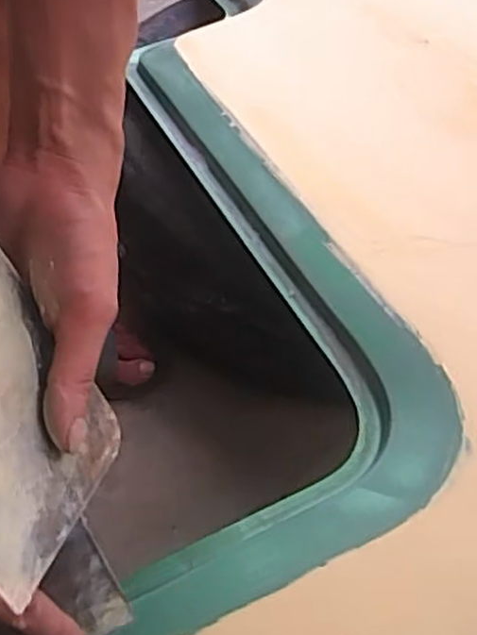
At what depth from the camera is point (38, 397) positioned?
320 millimetres

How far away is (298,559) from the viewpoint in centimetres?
42.7

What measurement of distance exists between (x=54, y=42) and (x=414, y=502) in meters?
0.324

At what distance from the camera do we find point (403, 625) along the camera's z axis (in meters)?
0.400

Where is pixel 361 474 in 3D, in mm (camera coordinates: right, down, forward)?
(75, 98, 477)

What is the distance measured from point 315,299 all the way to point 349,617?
242 millimetres

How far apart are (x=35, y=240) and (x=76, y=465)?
0.342 ft

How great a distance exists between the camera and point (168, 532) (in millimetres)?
722

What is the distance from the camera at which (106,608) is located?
1.238 feet

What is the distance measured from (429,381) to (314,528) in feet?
0.427

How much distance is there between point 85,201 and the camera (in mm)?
327

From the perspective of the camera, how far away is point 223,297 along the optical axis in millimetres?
724

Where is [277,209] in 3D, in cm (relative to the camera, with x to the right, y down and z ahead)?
(3.1, -9.1, 61.9)

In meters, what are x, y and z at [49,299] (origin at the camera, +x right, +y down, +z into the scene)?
(-0.085, -0.008, 0.321)

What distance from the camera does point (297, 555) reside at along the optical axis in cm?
43.0

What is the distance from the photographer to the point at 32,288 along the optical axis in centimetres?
32.5
